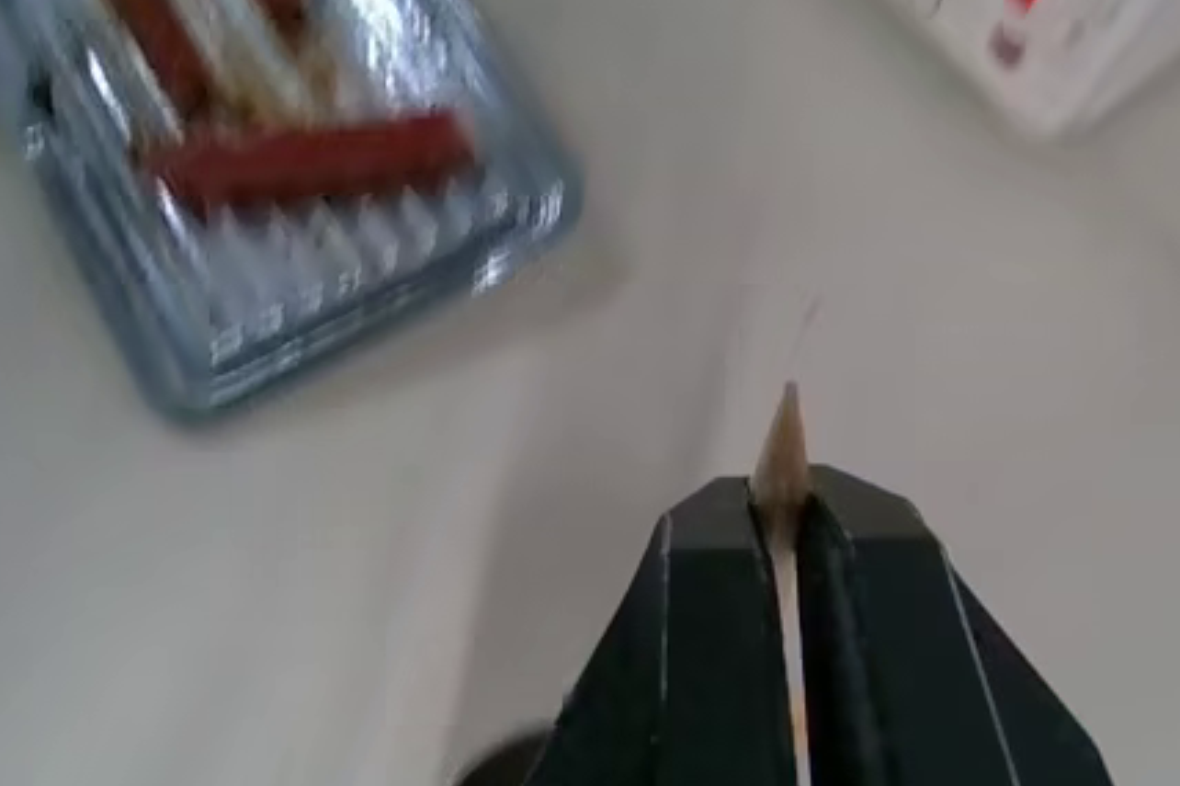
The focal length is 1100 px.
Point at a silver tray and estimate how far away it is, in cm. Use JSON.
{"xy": [221, 304], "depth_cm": 31.4}
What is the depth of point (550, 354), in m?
0.331
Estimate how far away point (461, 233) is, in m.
0.339
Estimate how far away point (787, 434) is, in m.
0.096
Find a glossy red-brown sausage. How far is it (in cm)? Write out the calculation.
Position in the image: (301, 166)
Endpoints: (165, 181), (469, 141)
Apparent size = √((469 - 165)² + (181 - 141)²) = 307 px
Physical size ≈ 8.7 cm
Distance from the camera = focal length · physical size / apparent size = 1100 · 8.7 / 307 = 31.2 cm
